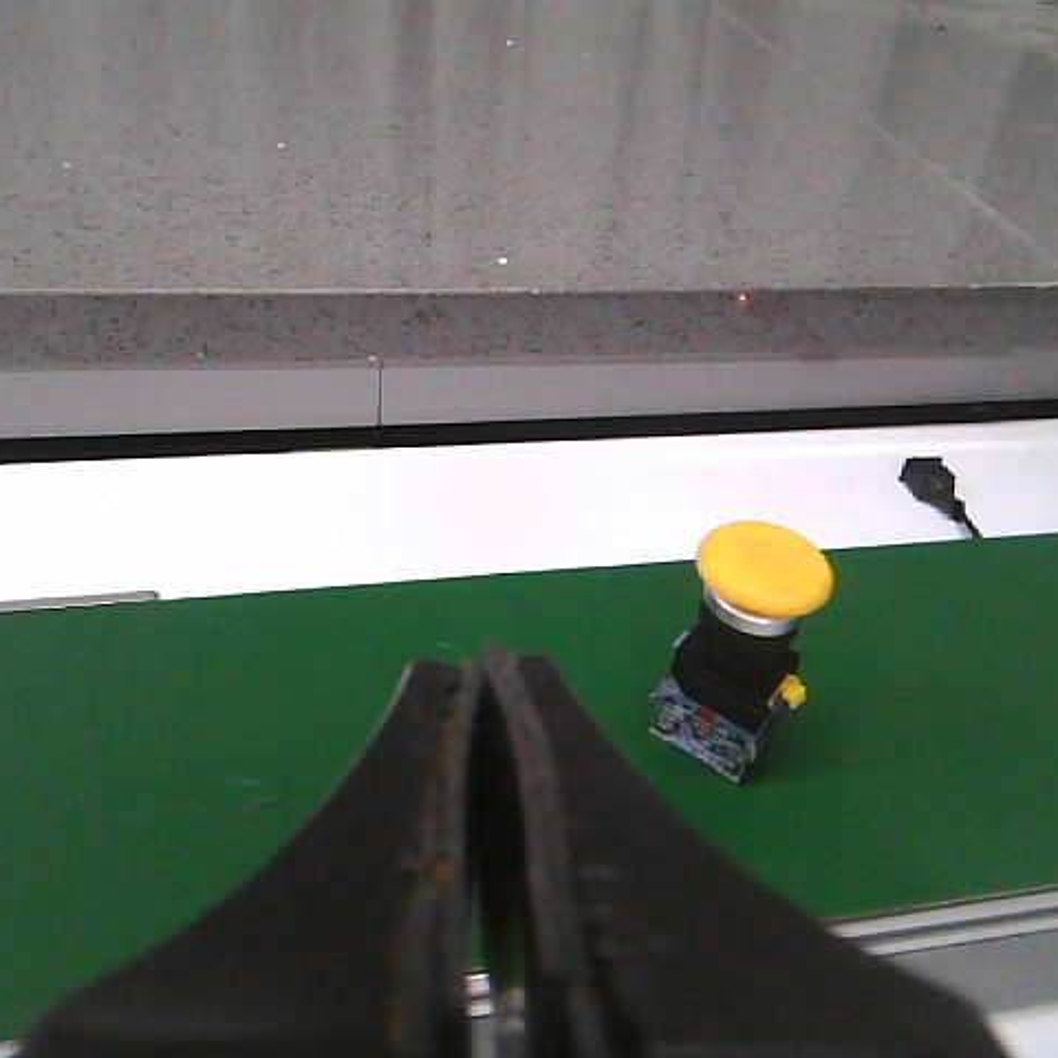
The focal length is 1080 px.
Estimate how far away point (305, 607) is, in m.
0.39
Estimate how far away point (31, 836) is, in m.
0.31
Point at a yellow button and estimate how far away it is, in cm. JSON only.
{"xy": [763, 567], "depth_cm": 31.7}
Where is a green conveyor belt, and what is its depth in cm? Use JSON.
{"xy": [98, 765], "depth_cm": 32.9}
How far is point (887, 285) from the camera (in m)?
0.58
